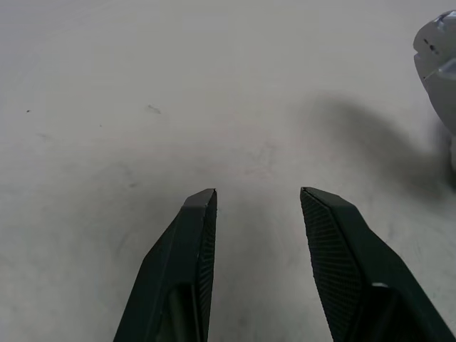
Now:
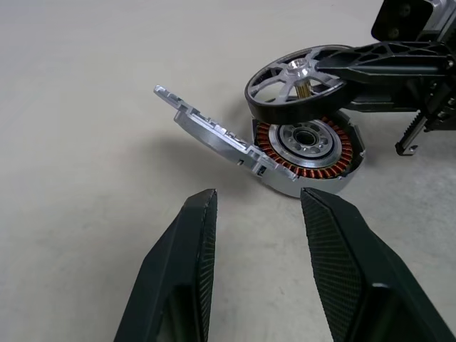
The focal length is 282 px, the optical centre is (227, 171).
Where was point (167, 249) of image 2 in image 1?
on the gripper
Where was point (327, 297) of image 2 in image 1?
on the gripper
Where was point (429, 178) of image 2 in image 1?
out of view
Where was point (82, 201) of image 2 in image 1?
[247, 145]
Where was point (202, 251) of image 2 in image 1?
on the gripper
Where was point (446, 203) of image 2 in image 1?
out of view
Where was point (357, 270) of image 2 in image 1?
on the gripper
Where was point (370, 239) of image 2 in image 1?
on the gripper
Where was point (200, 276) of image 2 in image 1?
on the gripper
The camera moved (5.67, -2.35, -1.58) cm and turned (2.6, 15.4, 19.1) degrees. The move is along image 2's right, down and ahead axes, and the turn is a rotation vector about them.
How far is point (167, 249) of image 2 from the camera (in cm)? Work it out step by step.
In image 1: it moves with the camera, so can't triangulate
Depth by eye ~ 6.7 cm
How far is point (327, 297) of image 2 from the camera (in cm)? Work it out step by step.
In image 1: it moves with the camera, so can't triangulate
Depth by eye ~ 7.8 cm
